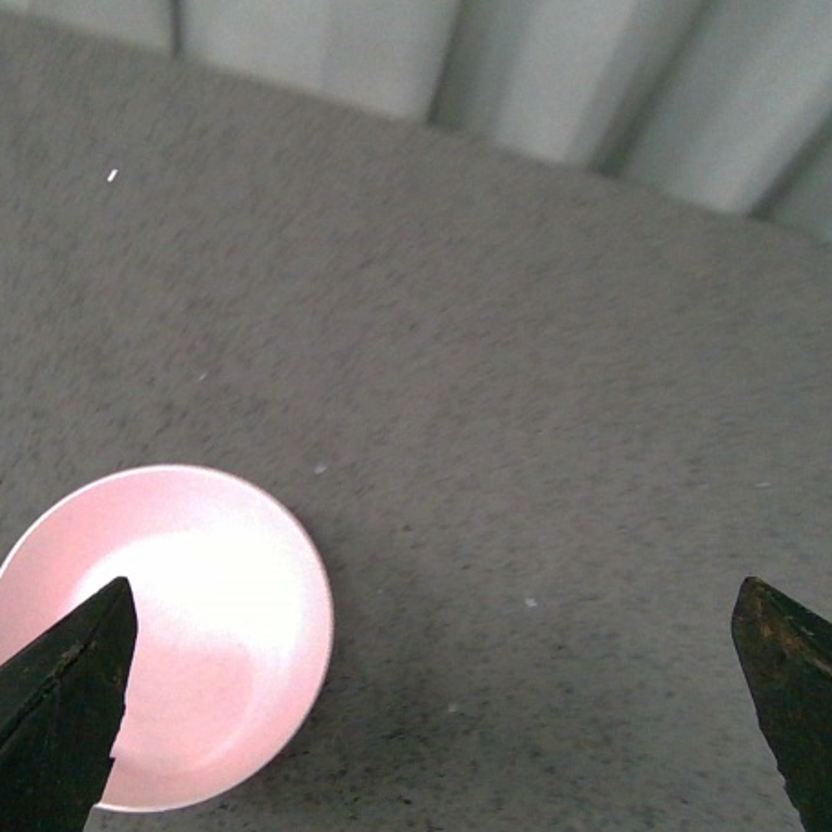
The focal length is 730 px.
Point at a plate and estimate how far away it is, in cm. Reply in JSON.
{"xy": [221, 566], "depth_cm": 30.7}
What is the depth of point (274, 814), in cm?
27.3
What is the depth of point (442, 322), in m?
0.39
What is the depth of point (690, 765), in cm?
30.1
